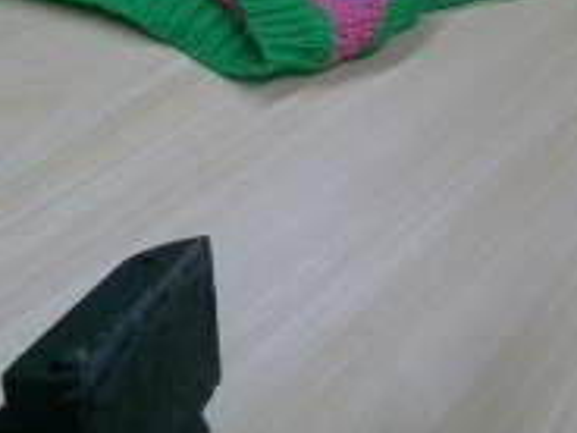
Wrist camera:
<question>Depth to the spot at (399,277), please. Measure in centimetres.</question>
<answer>Roughly 17 cm from the viewpoint.</answer>
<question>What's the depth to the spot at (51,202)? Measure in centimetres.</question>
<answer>That's 18 cm.</answer>
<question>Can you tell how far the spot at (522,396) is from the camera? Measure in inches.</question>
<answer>Depth: 6 in.</answer>
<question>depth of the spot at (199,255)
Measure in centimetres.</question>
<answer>The spot at (199,255) sits about 9 cm away.</answer>
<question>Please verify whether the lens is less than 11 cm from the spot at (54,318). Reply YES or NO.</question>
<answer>NO</answer>
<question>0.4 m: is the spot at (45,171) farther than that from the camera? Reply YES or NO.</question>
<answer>NO</answer>
